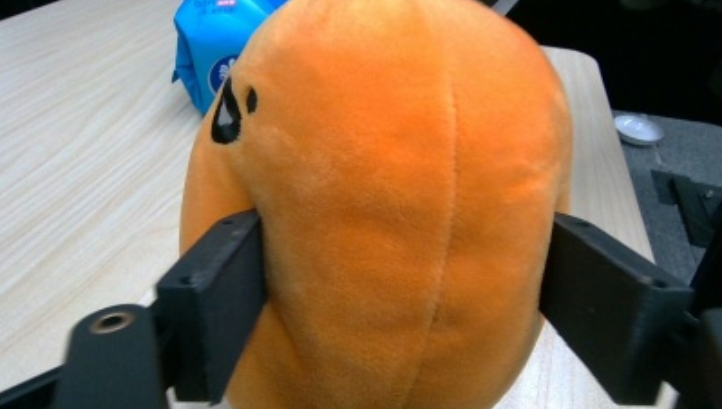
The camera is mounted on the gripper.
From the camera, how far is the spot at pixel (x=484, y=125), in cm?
6.9 centimetres
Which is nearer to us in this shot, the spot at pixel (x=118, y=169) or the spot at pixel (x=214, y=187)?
The spot at pixel (x=214, y=187)
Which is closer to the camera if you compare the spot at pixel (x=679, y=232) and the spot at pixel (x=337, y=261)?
The spot at pixel (x=337, y=261)
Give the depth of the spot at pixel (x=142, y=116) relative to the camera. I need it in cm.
28.5 centimetres
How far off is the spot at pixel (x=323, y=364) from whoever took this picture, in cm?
7.5 centimetres
